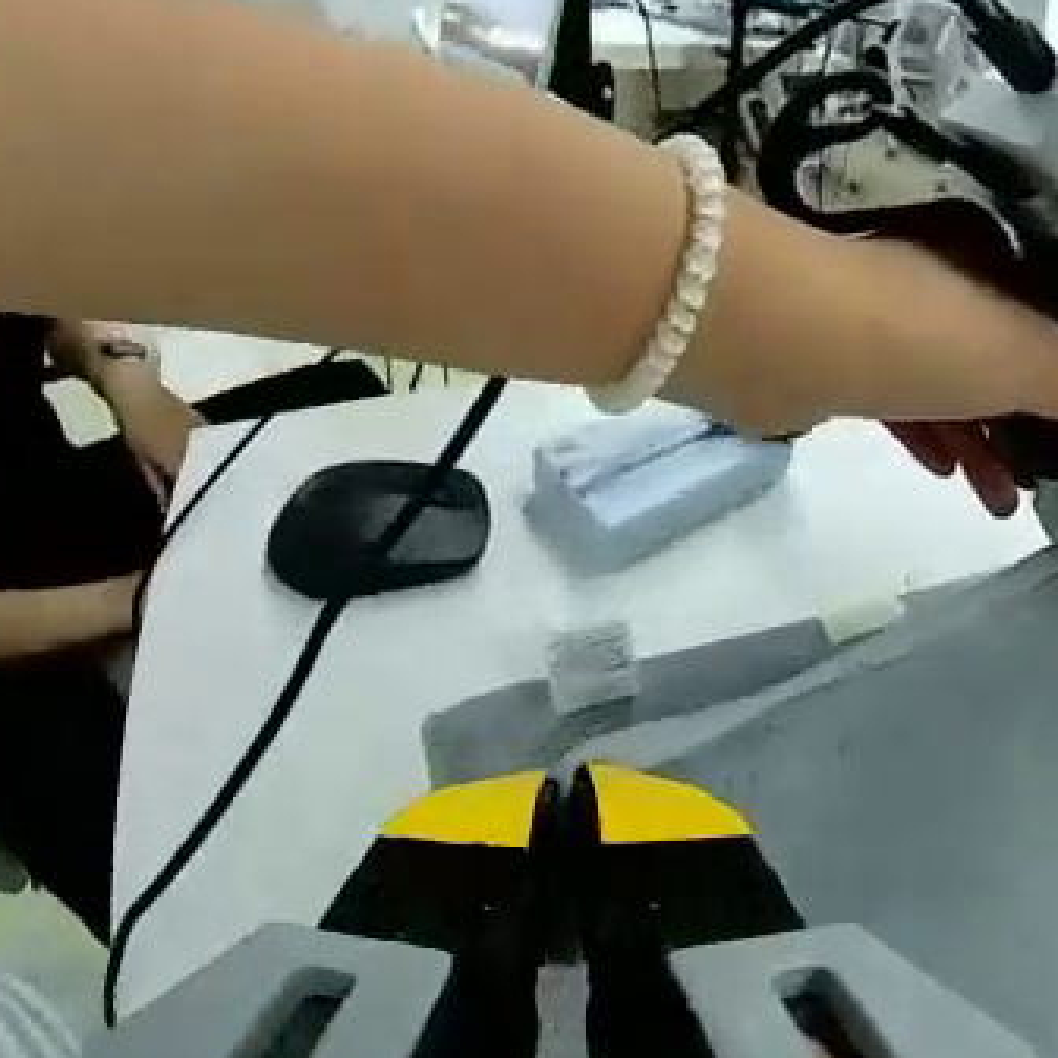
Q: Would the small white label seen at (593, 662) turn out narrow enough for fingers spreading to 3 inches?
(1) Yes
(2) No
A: (1)
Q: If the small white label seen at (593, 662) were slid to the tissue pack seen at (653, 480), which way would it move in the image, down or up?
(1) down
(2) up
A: (2)
